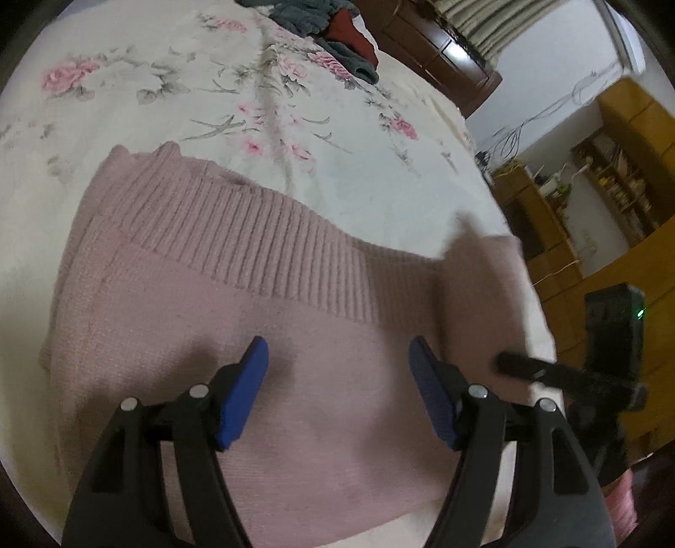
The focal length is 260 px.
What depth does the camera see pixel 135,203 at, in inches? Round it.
5

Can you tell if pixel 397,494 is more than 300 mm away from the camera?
Nope

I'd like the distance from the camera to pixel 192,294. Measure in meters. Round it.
0.14

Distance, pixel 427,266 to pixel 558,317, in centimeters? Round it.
161

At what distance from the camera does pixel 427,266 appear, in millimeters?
292

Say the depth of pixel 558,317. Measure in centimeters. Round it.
120

